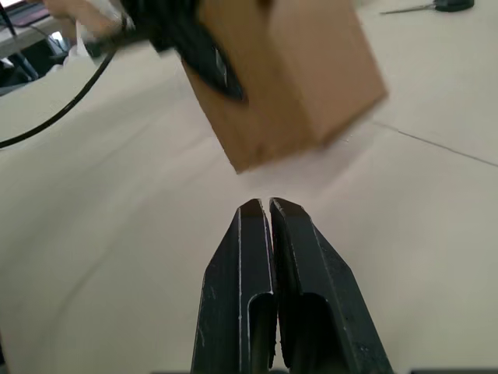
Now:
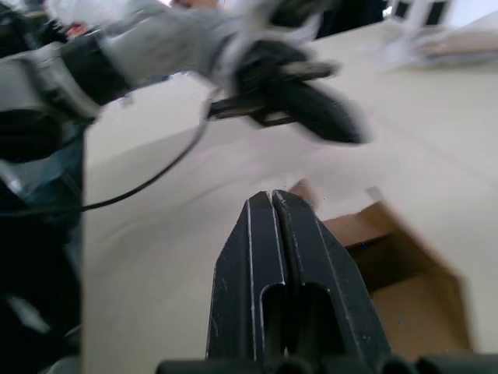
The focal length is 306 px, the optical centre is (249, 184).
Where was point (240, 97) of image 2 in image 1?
moved
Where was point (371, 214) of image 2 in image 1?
moved
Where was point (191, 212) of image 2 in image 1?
[86, 196]
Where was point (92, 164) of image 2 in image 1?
out of view
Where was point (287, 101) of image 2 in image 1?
moved
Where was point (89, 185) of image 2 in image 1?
out of view
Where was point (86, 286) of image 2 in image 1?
out of view
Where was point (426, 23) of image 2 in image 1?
out of view
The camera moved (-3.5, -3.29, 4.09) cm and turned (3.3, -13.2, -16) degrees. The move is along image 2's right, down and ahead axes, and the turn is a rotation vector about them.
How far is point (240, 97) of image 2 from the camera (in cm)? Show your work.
In image 1: it moved, so can't triangulate
Depth by eye ≈ 23.3 cm
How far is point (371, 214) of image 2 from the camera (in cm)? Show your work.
In image 1: it moved, so can't triangulate
Depth by eye ≈ 17.4 cm
